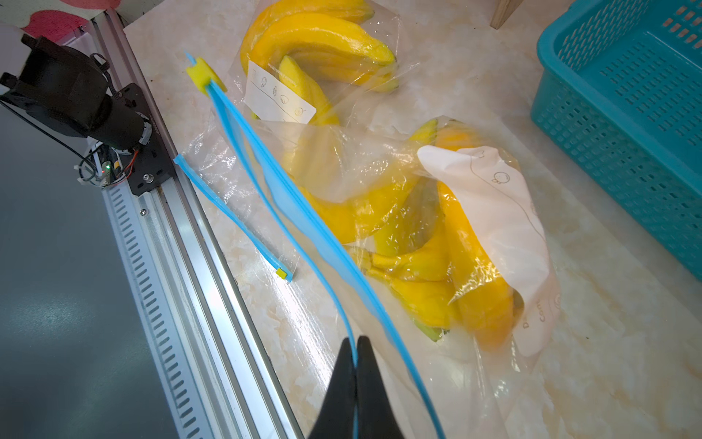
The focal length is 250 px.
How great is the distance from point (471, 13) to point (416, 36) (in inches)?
3.53

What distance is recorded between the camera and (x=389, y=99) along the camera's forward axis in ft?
1.197

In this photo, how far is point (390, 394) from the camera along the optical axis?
10.84 inches

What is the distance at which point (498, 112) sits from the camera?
338 millimetres

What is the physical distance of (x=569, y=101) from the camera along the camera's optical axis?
25.5 cm

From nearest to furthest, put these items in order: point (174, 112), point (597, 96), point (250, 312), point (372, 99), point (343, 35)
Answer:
point (597, 96) → point (343, 35) → point (250, 312) → point (372, 99) → point (174, 112)

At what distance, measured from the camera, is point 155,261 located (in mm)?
356

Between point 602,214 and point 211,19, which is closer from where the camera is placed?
point 602,214

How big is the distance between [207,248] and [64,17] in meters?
0.566

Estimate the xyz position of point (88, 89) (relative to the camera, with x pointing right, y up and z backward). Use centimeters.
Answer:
(-31.6, 13.6, -29.2)

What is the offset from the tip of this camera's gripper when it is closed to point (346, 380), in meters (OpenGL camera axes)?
(-0.003, 0.004, 0.022)

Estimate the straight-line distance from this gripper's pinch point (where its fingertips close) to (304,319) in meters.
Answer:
0.236

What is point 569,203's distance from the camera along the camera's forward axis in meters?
0.299

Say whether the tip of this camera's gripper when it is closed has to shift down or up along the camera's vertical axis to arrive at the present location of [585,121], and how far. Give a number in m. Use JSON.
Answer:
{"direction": "up", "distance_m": 0.138}

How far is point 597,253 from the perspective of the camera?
28.2 cm

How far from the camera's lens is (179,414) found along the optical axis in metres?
0.304

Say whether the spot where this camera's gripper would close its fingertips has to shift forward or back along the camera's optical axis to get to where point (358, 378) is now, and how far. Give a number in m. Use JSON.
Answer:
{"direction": "back", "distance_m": 0.021}

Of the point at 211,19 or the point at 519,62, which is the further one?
the point at 211,19

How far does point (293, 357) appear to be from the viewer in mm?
301

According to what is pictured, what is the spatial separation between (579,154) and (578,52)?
0.114m

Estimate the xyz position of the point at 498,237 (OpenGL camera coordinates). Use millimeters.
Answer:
(100, -16, -168)

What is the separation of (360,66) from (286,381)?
37.2 centimetres

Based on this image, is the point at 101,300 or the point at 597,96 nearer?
the point at 597,96

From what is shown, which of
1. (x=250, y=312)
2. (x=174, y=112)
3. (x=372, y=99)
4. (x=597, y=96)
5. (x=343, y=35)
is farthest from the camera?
(x=174, y=112)

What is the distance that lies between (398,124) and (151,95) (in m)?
0.442

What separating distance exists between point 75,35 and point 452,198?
788mm

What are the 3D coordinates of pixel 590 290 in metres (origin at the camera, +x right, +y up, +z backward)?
(0.266, -0.083, -0.275)
